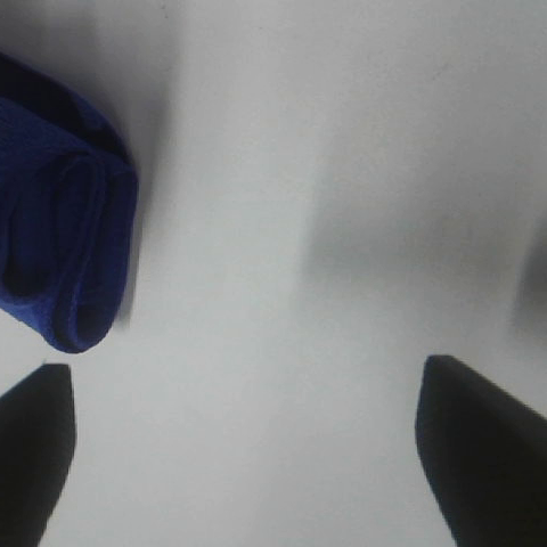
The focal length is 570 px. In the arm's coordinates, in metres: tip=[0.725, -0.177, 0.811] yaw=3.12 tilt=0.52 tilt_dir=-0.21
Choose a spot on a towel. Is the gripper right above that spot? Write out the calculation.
Towel: at (67, 255)
Spot straight below the gripper: (338, 309)
Error right in the picture ≈ -0.084 m
Error up in the picture ≈ 0.010 m
Picture right, in the arm's axes = (cos(yaw), sin(yaw)) = (cos(3.12), sin(3.12)) = (-1.000, 0.022)
Picture up, in the arm's axes = (-sin(yaw), cos(yaw)) = (-0.022, -1.000)
Move = error right × picture right + error up × picture up = -0.084 × (-1.000, 0.022) + 0.010 × (-0.022, -1.000) = (0.084, -0.012) m
Target = tip + move = (0.725, -0.177) + (0.084, -0.012) = (0.809, -0.189) m
Length of the move = √(0.084² + (-0.012)²) = 0.085 m
Lined up (within 0.02 m)? 0.085 ≥ 0.02, so no
